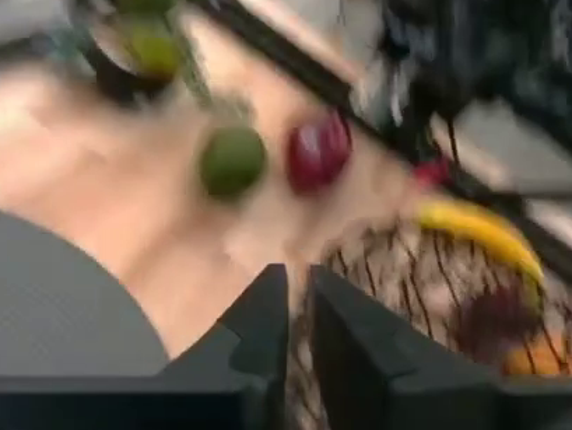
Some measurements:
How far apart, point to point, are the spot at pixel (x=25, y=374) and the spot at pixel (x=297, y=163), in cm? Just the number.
31.0

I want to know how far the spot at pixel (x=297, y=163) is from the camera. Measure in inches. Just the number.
18.9

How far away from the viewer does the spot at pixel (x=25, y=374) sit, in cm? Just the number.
27.4

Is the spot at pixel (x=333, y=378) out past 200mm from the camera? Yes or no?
no

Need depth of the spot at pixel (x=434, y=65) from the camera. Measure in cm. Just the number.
42.0

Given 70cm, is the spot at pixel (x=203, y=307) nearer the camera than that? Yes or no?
yes

